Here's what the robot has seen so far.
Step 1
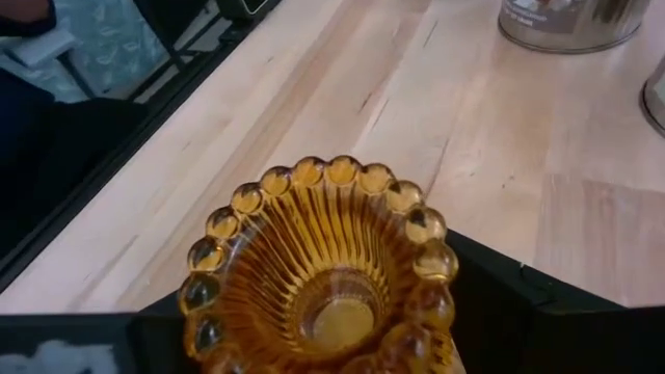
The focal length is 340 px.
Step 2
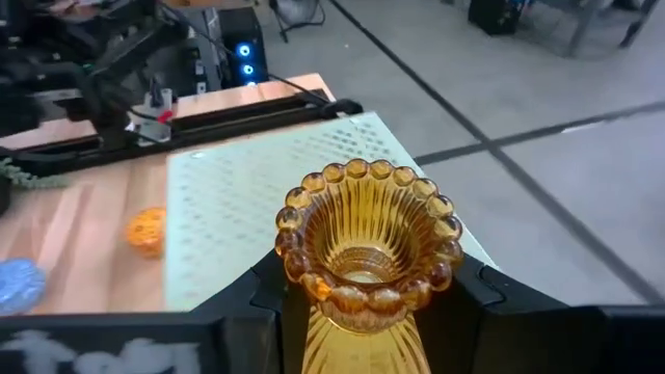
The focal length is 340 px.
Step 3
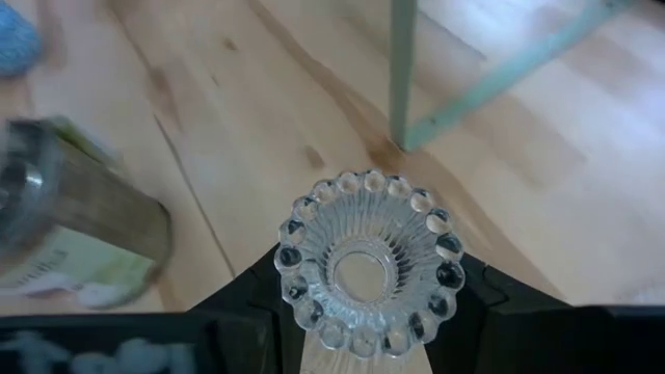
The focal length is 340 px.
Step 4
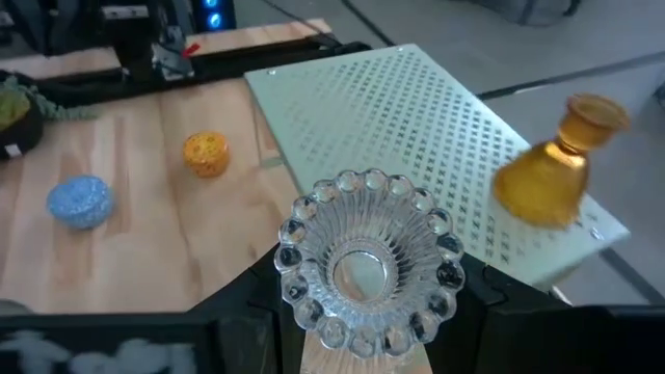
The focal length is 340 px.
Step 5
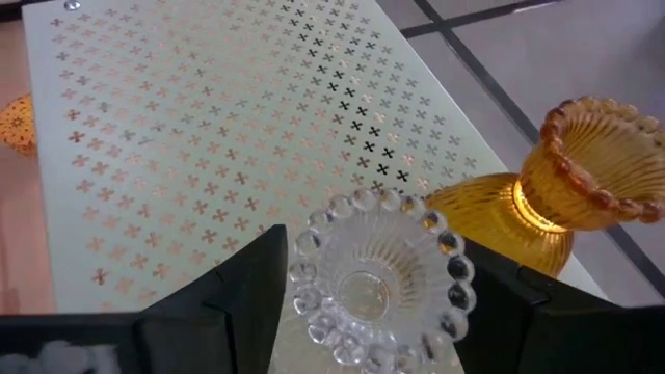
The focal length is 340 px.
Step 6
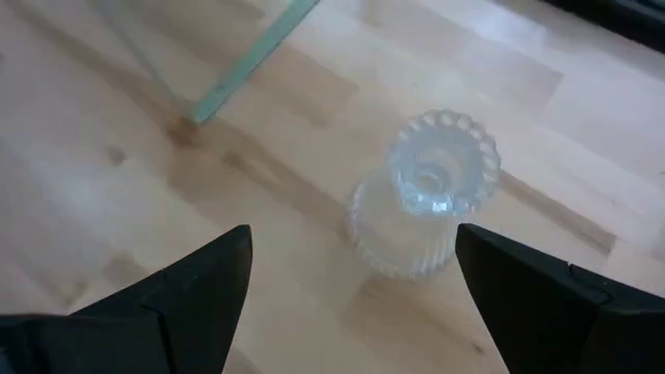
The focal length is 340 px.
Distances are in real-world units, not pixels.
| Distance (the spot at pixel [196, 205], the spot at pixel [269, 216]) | 4.9 centimetres |
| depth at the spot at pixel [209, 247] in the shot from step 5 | 15.8 centimetres |
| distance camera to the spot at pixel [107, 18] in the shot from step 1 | 177.8 centimetres |
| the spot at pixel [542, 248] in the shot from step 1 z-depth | 12.8 centimetres |
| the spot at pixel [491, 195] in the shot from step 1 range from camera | 14.6 centimetres |
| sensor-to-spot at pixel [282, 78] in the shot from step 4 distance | 37.6 centimetres |
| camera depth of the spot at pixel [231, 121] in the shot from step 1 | 21.6 centimetres |
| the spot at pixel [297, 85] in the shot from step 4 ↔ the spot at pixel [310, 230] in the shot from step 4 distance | 30.7 centimetres |
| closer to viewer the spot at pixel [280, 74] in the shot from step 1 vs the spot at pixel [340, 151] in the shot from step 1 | The spot at pixel [340, 151] in the shot from step 1 |
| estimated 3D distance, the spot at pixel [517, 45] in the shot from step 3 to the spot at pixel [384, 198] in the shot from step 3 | 23.8 centimetres |
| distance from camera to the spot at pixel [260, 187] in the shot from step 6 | 22.1 centimetres |
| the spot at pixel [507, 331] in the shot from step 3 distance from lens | 5.5 centimetres |
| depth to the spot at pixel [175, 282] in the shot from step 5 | 14.9 centimetres |
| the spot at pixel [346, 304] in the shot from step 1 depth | 8.0 centimetres |
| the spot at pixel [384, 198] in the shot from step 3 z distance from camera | 8.1 centimetres |
